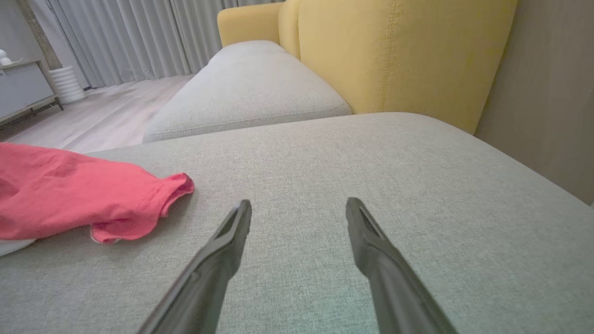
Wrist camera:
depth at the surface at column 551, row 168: 0.47 m.
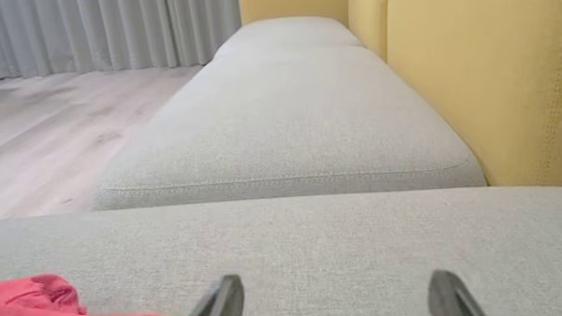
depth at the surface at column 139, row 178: 0.64 m.
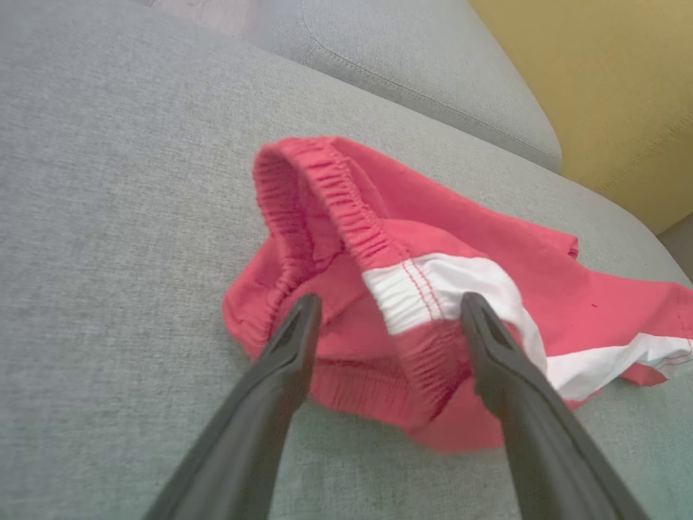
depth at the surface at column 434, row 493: 0.14 m.
